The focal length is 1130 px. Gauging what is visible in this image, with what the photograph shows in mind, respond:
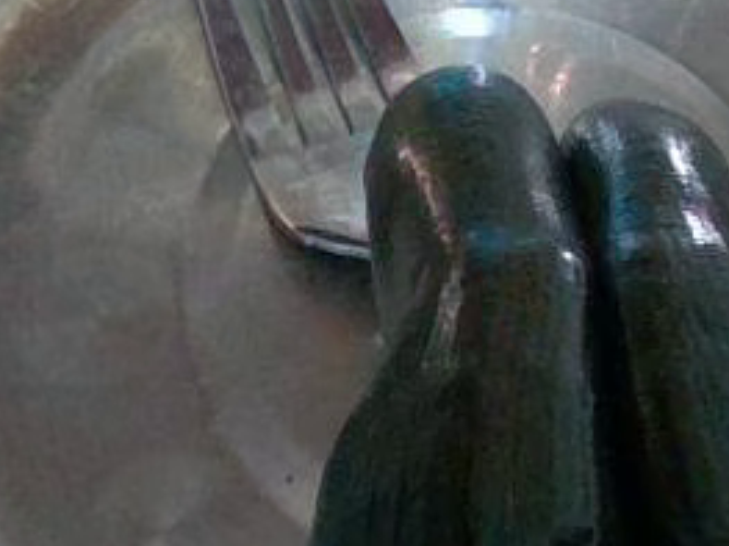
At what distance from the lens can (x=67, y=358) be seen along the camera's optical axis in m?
0.126

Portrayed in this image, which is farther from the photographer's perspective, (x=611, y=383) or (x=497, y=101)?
(x=497, y=101)

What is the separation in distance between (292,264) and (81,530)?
35 mm

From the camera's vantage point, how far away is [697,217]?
0.259 ft

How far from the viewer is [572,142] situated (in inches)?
3.97

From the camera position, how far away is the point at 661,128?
0.093 m

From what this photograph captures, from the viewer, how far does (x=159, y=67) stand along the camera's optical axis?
0.461 feet

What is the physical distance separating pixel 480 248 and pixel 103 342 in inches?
2.52

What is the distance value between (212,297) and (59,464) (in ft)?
0.076

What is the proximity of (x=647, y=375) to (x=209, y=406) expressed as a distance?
0.067m

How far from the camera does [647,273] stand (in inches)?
2.88

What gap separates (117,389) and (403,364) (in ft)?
0.209

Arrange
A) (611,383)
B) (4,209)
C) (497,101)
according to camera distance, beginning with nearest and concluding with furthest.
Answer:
(611,383)
(497,101)
(4,209)

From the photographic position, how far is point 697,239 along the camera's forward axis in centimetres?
7.6

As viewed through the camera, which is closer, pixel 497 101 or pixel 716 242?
pixel 716 242

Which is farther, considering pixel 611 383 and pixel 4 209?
pixel 4 209

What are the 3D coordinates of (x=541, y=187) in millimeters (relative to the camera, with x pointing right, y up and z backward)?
(13, 6, -83)

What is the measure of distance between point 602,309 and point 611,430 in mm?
10

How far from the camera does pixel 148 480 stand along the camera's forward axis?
0.120m

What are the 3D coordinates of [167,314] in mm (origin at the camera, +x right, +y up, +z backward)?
(-22, -4, -129)

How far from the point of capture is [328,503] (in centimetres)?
6.6

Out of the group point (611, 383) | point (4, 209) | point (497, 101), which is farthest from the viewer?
point (4, 209)

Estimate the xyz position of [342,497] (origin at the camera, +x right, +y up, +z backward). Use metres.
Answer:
(-0.001, -0.012, -0.065)
